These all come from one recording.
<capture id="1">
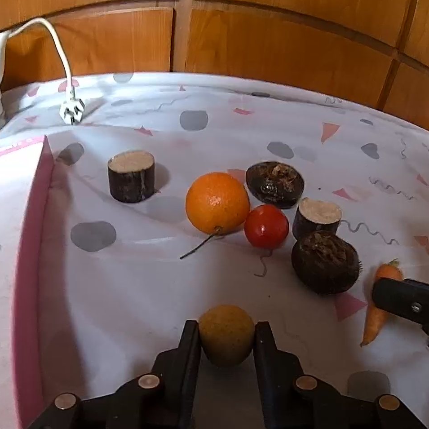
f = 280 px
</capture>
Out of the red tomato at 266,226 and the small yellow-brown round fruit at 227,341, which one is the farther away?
red tomato
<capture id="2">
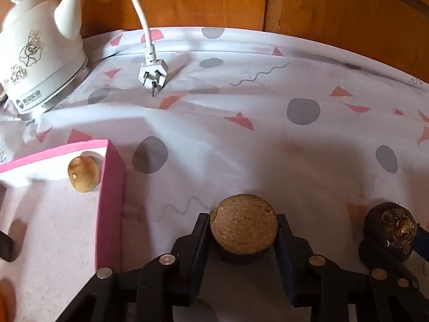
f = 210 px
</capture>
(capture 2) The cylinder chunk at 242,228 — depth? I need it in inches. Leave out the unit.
4
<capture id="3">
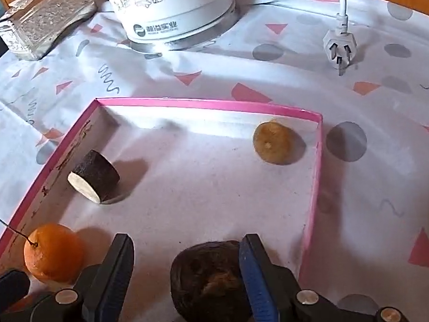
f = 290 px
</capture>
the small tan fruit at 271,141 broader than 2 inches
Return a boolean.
false
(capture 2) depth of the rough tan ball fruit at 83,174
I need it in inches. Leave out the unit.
4
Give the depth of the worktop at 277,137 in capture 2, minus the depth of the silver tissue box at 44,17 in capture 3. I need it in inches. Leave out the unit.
-10
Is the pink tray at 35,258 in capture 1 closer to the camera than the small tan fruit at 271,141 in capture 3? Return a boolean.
true
